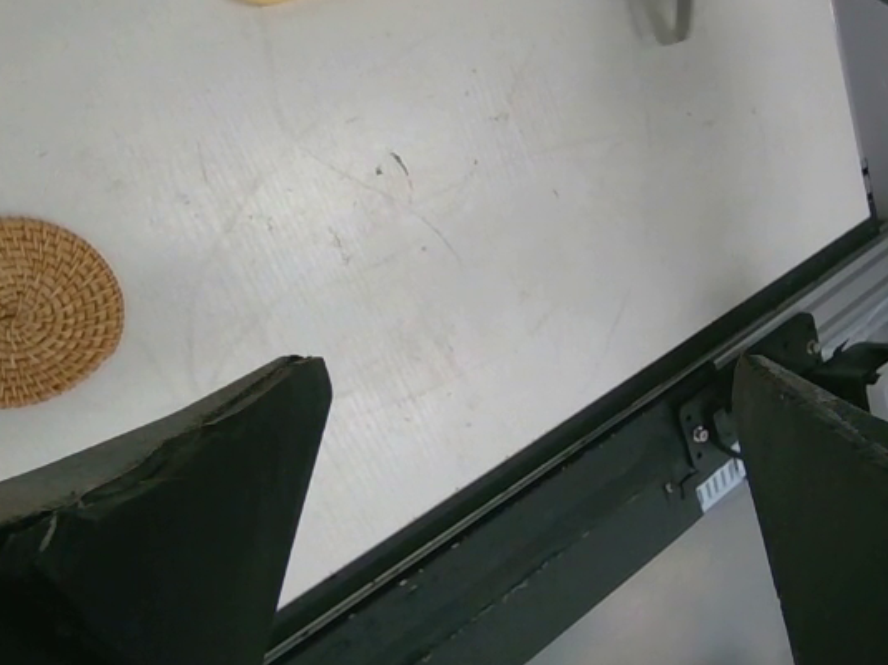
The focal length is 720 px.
**Question:** Of two statements, 'the woven coaster @ (x=7, y=296) is left of the centre' and 'the woven coaster @ (x=7, y=296) is right of the centre', which is false, the first or the second?
**Answer:** the second

**Question:** Suppose I mirror this picture across its vertical axis. Would the woven coaster @ (x=7, y=296) then appear on the right or left?
**Answer:** right

